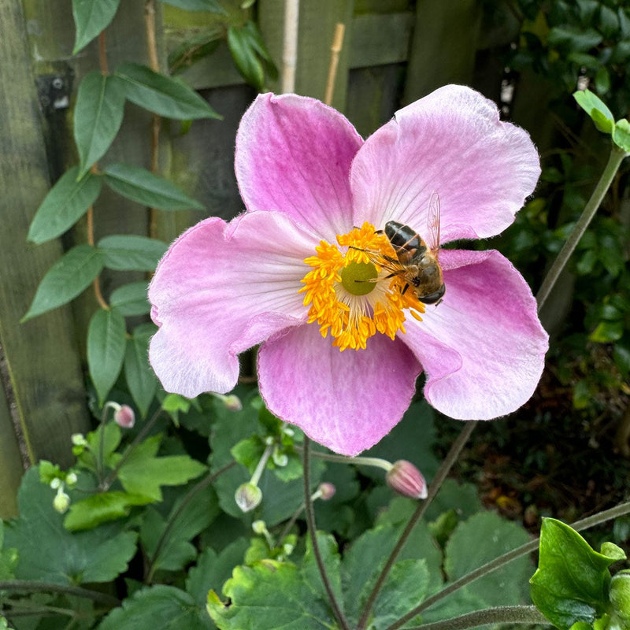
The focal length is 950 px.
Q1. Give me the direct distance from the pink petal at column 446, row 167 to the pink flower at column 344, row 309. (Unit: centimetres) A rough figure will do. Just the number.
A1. 3

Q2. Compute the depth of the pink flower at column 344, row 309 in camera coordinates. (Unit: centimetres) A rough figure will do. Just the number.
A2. 17

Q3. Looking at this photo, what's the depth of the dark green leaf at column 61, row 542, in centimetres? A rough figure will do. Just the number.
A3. 25

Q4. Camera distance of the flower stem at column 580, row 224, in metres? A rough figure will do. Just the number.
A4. 0.16

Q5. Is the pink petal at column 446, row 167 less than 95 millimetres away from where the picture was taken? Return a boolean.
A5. False

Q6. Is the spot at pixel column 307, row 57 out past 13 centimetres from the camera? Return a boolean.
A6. True

